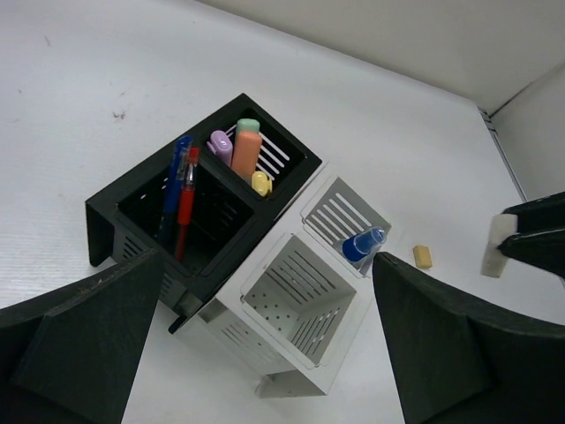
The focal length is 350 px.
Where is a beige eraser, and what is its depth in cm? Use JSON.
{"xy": [422, 255], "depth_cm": 51.7}
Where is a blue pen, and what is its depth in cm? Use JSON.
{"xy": [173, 187], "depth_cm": 27.4}
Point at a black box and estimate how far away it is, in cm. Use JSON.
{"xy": [232, 216], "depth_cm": 30.3}
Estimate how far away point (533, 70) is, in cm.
81.8
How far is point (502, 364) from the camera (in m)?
0.063
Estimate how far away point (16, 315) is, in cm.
7.6
